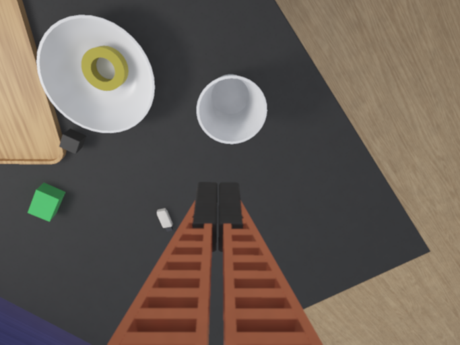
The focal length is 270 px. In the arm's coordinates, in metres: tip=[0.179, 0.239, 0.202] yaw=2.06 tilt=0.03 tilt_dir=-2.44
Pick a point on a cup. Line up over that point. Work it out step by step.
Cup: pixel (232, 109)
Where the gripper would land: (220, 79)
Gap right in the picture ≈ 0.019 m
Gap up in the picture ≈ -0.046 m
Picture right, in the arm's axes = (cos(yaw), sin(yaw)) = (cos(2.06), sin(2.06)) = (-0.470, 0.883)
Picture up, in the arm's axes = (-sin(yaw), cos(yaw)) = (-0.883, -0.470)
Move = gap right × picture right + gap up × picture up = 0.019 × (-0.470, 0.883) + (-0.046) × (-0.883, -0.470) = (0.032, 0.038) m
New position = tip + move = (0.179, 0.239) + (0.032, 0.038) = (0.211, 0.277) m
Length of the move = √(0.032² + 0.038²) = 0.050 m
Lined up before the move (within 0.02 m)? 0.050 ≥ 0.02, so no
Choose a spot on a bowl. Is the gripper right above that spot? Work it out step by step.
Bowl: pixel (75, 88)
Where the gripper would land: (220, 79)
Gap right in the picture ≈ -0.210 m
Gap up in the picture ≈ -0.017 m
Picture right, in the arm's axes = (cos(yaw), sin(yaw)) = (cos(2.06), sin(2.06)) = (-0.470, 0.883)
Picture up, in the arm's axes = (-sin(yaw), cos(yaw)) = (-0.883, -0.470)
Move = gap right × picture right + gap up × picture up = -0.210 × (-0.470, 0.883) + (-0.017) × (-0.883, -0.470) = (0.114, -0.177) m
New position = tip + move = (0.179, 0.239) + (0.114, -0.177) = (0.293, 0.062) m
Length of the move = √(0.114² + (-0.177)²) = 0.211 m
Lined up (within 0.02 m)? 0.211 ≥ 0.02, so no
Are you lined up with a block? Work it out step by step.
Block: pixel (72, 141)
Where the gripper would land: (220, 79)
Gap right in the picture ≈ -0.227 m
Gap up in the picture ≈ -0.094 m
Picture right, in the arm's axes = (cos(yaw), sin(yaw)) = (cos(2.06), sin(2.06)) = (-0.470, 0.883)
Picture up, in the arm's axes = (-sin(yaw), cos(yaw)) = (-0.883, -0.470)
Move = gap right × picture right + gap up × picture up = -0.227 × (-0.470, 0.883) + (-0.094) × (-0.883, -0.470) = (0.190, -0.156) m
New position = tip + move = (0.179, 0.239) + (0.190, -0.156) = (0.369, 0.083) m
Length of the move = √(0.190² + (-0.156)²) = 0.246 m
Lined up (within 0.02 m)? 0.246 ≥ 0.02, so no
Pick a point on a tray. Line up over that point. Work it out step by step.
Tray: pixel (13, 85)
Where the gripper would land: (220, 79)
Gap right in the picture ≈ -0.302 m
Gap up in the picture ≈ -0.017 m
Picture right, in the arm's axes = (cos(yaw), sin(yaw)) = (cos(2.06), sin(2.06)) = (-0.470, 0.883)
Picture up, in the arm's axes = (-sin(yaw), cos(yaw)) = (-0.883, -0.470)
Move = gap right × picture right + gap up × picture up = -0.302 × (-0.470, 0.883) + (-0.017) × (-0.883, -0.470) = (0.157, -0.259) m
New position = tip + move = (0.179, 0.239) + (0.157, -0.259) = (0.336, -0.020) m
Length of the move = √(0.157² + (-0.259)²) = 0.303 m
Lined up before the move (within 0.02 m)? 0.303 ≥ 0.02, so no
